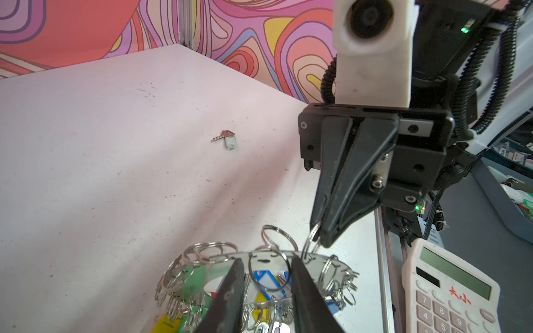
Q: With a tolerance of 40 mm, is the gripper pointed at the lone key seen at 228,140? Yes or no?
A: no
